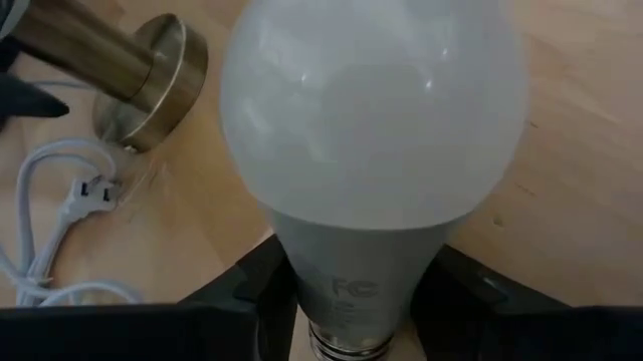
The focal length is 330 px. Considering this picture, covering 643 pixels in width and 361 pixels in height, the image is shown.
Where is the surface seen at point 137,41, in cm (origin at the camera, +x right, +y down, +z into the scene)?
(-11.4, -8.7, 19.9)

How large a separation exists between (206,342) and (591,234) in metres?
0.093

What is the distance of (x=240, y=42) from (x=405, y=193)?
40mm

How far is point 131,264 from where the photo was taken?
16.7cm

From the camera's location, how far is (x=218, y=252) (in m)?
0.143

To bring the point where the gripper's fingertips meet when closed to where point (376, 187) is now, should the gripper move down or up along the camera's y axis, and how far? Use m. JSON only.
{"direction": "up", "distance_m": 0.018}

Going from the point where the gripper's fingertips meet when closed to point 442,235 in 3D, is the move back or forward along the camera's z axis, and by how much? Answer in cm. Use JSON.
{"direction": "back", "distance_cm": 5.4}

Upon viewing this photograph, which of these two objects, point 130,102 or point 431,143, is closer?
point 431,143

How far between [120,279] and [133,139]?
0.257 ft

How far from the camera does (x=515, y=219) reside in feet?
0.303

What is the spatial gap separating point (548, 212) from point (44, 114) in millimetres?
235

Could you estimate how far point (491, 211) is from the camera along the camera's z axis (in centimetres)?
9.6

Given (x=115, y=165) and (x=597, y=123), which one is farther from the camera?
(x=115, y=165)

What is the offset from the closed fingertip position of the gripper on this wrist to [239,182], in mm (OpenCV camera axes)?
(-49, -19, 41)

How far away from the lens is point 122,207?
18.7 cm

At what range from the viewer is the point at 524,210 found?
0.092m

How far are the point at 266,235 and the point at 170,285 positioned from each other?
0.056 m

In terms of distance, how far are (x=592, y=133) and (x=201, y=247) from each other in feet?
0.484

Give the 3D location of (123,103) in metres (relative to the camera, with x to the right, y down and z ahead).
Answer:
(-0.124, -0.049, 0.201)

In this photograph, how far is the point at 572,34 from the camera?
0.099 m

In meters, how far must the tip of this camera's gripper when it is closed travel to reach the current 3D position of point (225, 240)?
0.064

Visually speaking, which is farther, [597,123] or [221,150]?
[221,150]

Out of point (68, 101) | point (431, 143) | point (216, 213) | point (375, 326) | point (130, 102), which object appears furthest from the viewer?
point (68, 101)

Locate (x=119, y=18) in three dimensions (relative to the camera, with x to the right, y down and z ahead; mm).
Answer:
(-174, -140, 276)

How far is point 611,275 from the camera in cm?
7.9

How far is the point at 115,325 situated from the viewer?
3.7cm

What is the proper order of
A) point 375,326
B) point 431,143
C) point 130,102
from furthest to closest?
point 130,102 > point 375,326 > point 431,143
